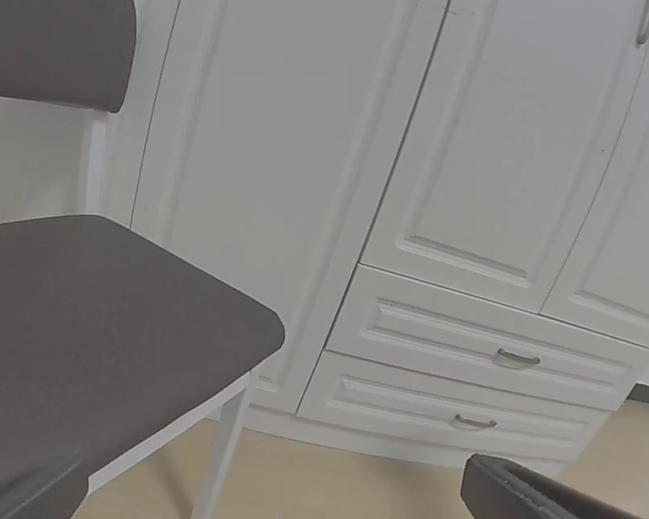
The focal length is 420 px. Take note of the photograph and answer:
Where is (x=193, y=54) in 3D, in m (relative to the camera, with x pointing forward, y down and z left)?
(0.583, -0.320, 0.196)

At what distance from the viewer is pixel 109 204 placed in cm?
65.9

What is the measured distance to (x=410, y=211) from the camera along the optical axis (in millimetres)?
708

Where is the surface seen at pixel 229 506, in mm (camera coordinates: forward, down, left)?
(674, 450, 163)

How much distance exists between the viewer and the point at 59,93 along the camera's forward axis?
0.45 metres

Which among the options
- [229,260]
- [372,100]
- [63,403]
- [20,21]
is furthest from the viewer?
[229,260]

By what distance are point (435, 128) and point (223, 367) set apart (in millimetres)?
509

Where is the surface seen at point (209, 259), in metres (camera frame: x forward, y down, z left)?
(0.710, -0.001, 0.200)

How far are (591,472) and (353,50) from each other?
4.434ft

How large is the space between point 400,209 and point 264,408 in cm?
49.2

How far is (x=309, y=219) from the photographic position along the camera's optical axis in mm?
699

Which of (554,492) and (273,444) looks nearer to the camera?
(554,492)

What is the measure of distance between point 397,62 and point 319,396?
2.102ft

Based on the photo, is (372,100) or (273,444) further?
(273,444)

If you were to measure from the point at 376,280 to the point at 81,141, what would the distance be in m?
0.57

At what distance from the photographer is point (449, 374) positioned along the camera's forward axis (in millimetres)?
838

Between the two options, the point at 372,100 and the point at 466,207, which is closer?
the point at 372,100

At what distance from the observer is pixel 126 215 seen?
2.193 feet

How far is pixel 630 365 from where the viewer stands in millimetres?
879

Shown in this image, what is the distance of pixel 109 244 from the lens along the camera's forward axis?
0.49 metres

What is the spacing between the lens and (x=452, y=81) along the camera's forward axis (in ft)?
2.08

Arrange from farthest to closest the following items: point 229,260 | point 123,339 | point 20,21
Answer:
point 229,260 > point 20,21 > point 123,339

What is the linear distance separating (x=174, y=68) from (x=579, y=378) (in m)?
1.04
